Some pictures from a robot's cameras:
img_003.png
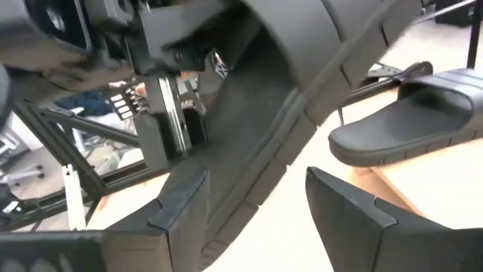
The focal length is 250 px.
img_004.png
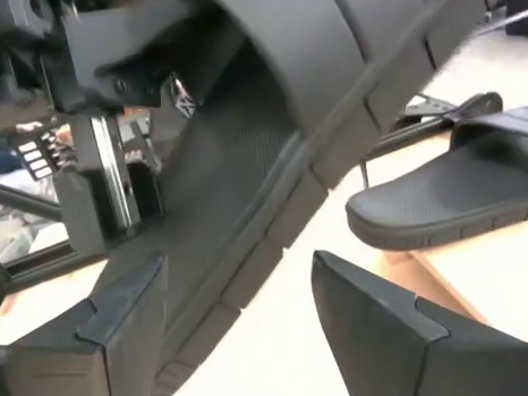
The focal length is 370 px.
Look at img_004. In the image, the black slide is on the right.
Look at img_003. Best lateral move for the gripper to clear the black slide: left.
